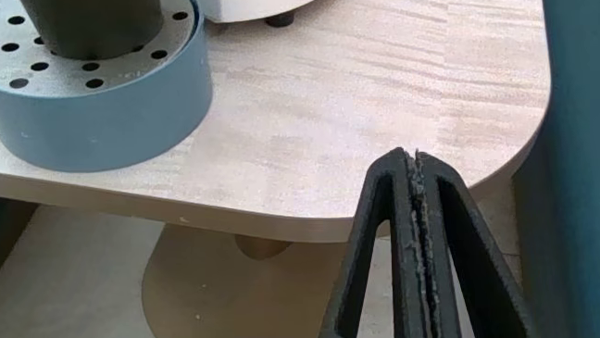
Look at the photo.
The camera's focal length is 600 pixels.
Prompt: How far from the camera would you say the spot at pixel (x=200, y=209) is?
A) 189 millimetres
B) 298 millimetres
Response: B) 298 millimetres

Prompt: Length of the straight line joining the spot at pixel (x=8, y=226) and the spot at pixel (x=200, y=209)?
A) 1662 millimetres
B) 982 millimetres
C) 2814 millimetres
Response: B) 982 millimetres

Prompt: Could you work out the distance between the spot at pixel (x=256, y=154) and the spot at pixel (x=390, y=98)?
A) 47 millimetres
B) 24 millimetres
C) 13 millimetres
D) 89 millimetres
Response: D) 89 millimetres

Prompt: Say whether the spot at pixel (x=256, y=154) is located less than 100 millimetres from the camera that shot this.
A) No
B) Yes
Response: A) No

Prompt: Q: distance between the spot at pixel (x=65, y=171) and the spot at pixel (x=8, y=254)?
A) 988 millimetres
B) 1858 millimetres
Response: A) 988 millimetres

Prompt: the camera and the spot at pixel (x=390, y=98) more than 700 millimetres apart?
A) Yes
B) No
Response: B) No

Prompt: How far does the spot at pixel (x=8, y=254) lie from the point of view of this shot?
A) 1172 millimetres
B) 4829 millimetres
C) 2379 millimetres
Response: A) 1172 millimetres

